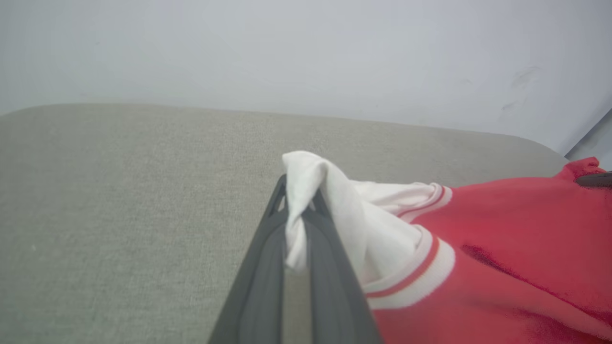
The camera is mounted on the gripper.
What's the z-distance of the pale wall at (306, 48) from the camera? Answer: Approximately 494 millimetres
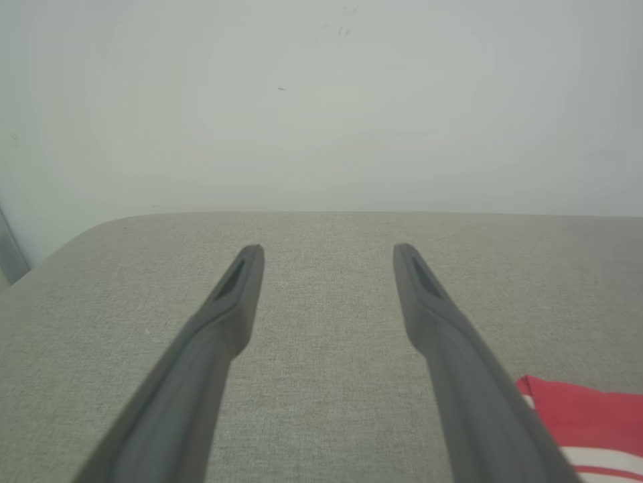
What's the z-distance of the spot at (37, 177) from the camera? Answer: Approximately 678 millimetres
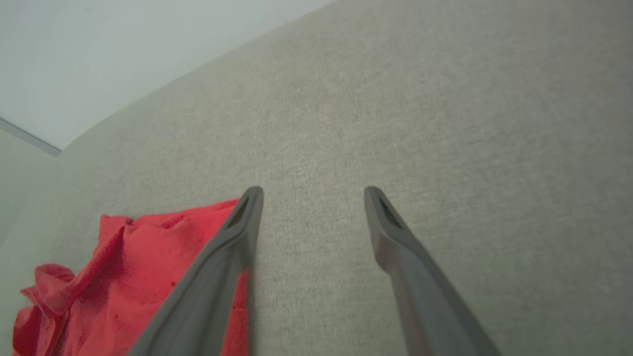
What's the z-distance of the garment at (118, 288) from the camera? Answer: Approximately 207 millimetres
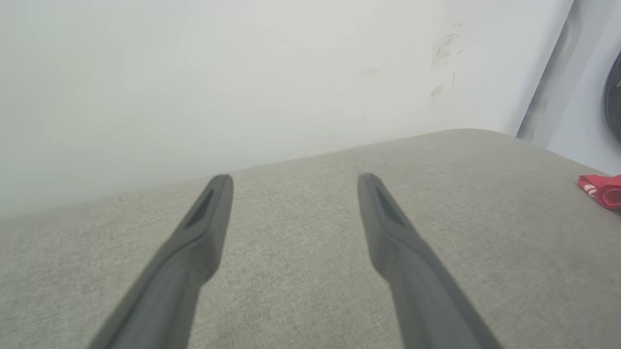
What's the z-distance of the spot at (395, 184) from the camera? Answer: Approximately 342 millimetres
